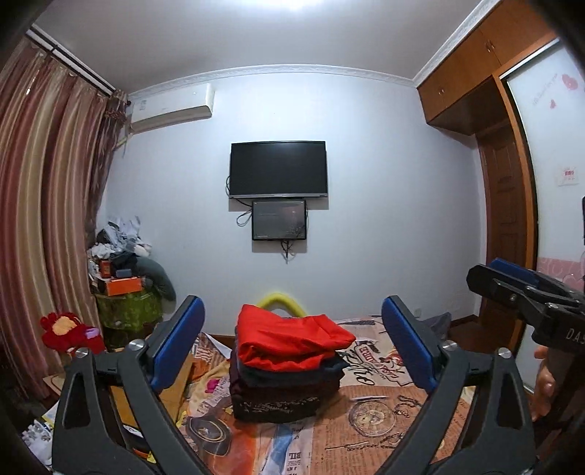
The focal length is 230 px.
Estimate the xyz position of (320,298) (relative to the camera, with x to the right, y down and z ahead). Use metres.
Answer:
(0.217, 0.481, 1.682)

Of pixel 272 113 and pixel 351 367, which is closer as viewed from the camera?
pixel 351 367

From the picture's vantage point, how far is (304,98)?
64.86 inches

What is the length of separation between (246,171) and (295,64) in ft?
3.716

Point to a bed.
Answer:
(384, 428)

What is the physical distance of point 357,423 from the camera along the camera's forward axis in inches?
15.27

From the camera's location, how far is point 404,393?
0.493 meters

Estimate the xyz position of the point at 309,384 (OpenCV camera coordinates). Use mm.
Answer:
(37, 328, 417)

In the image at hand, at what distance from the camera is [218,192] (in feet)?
5.349

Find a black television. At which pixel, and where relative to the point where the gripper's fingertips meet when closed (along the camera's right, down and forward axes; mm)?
(278,169), offset (-101, -523, 1456)

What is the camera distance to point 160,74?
1.367 metres

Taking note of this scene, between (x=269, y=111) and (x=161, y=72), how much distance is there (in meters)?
1.118

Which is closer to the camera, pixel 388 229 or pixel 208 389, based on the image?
pixel 208 389

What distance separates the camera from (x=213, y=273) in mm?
1643

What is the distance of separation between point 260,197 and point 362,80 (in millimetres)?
1488

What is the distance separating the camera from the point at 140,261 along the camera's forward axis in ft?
4.394

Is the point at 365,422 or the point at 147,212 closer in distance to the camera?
the point at 365,422

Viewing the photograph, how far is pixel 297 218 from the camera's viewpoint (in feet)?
5.210

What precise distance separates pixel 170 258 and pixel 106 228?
663mm
